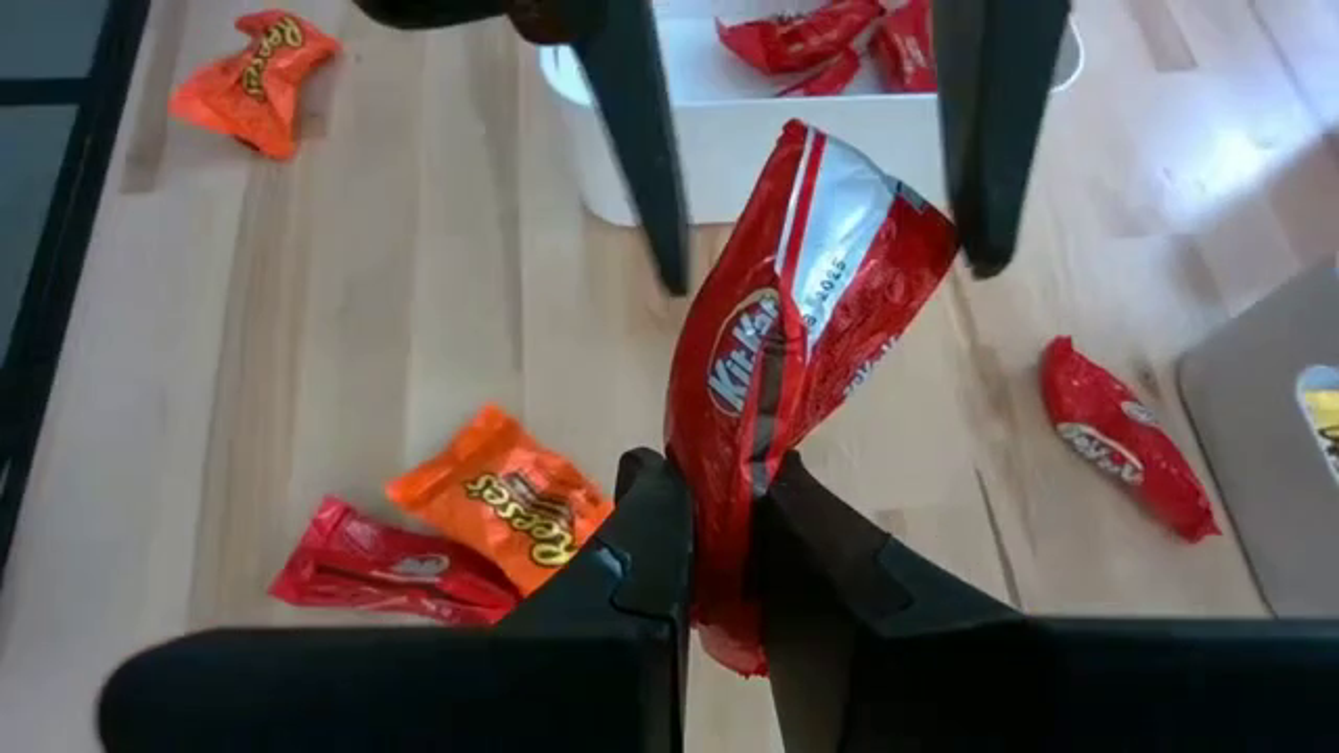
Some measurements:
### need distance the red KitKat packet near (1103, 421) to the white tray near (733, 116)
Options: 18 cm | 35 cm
18 cm

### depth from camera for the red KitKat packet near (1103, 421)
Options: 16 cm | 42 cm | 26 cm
26 cm

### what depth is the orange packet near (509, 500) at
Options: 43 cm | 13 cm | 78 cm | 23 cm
23 cm

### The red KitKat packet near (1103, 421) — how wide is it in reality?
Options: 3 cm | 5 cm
3 cm

